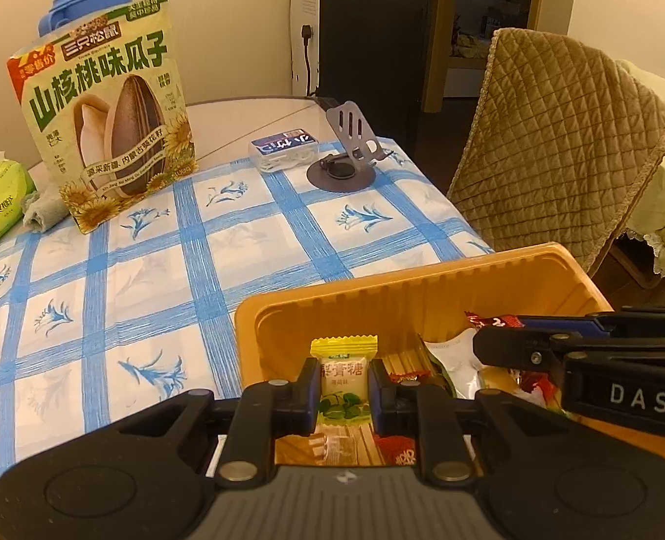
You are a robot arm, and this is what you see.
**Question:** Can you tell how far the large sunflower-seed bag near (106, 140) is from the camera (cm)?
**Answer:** 34.6 cm

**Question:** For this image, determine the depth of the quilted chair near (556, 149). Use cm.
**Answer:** 59.2 cm

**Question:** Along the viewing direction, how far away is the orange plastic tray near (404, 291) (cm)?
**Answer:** 25.1 cm

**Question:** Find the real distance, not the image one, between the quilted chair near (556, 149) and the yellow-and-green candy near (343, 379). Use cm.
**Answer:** 68.7 cm

